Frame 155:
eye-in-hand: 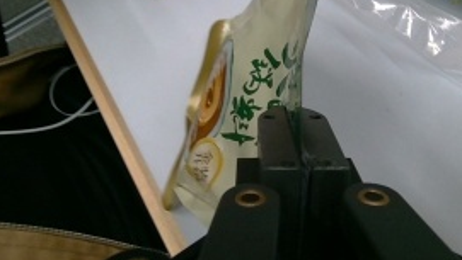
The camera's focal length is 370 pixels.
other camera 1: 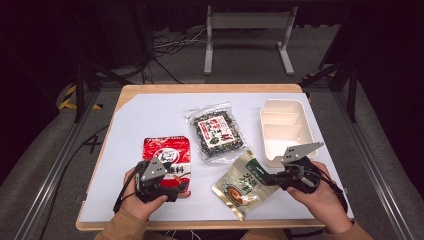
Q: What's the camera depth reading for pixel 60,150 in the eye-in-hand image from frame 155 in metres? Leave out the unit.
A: 0.300
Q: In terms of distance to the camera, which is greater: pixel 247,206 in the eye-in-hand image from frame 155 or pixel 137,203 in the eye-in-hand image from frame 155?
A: pixel 137,203 in the eye-in-hand image from frame 155
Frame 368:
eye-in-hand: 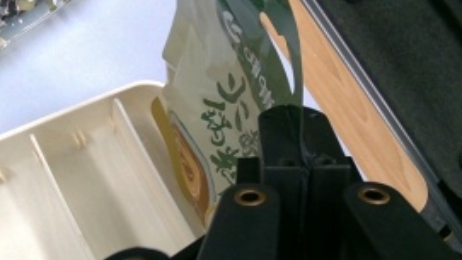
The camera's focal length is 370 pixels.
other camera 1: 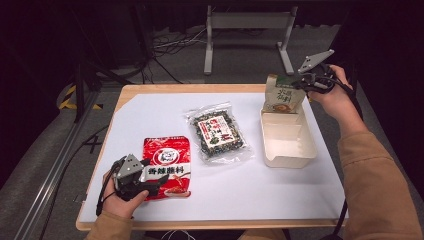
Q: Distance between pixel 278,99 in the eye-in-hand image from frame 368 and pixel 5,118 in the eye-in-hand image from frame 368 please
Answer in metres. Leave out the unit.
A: 0.220
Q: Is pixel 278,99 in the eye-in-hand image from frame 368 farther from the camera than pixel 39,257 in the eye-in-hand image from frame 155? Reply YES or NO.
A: NO
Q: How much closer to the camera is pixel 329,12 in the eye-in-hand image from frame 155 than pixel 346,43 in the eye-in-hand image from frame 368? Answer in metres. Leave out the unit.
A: 1.045
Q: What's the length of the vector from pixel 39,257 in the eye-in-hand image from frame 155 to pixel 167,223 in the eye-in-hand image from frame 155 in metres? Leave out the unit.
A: 0.069
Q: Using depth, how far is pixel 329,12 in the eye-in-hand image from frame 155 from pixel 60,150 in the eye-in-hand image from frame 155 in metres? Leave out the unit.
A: 0.229
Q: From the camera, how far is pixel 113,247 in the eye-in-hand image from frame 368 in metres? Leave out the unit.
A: 0.254
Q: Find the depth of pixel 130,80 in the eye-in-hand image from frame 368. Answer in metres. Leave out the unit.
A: 0.293
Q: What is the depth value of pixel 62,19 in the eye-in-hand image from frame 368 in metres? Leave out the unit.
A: 0.288
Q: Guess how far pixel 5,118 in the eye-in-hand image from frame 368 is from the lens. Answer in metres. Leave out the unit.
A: 0.258
